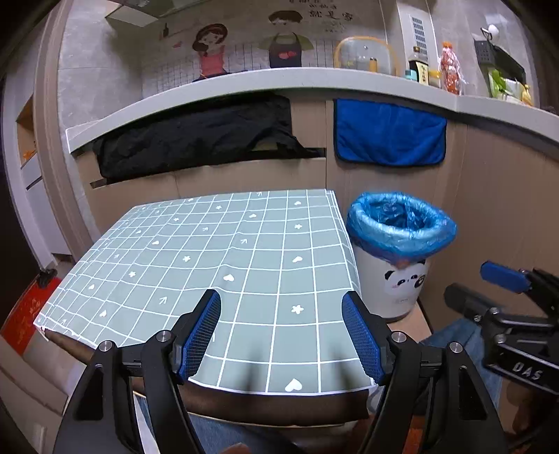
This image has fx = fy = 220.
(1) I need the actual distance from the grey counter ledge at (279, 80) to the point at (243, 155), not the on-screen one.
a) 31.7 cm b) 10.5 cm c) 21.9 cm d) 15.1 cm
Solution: c
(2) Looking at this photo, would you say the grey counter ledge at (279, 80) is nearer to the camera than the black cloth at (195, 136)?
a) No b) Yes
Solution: b
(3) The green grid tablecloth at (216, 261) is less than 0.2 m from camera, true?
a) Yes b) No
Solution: b
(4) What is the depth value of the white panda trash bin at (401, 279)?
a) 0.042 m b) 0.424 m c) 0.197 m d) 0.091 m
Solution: b
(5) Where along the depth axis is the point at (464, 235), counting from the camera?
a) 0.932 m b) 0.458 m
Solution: b
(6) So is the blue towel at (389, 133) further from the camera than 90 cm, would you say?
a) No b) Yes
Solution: a
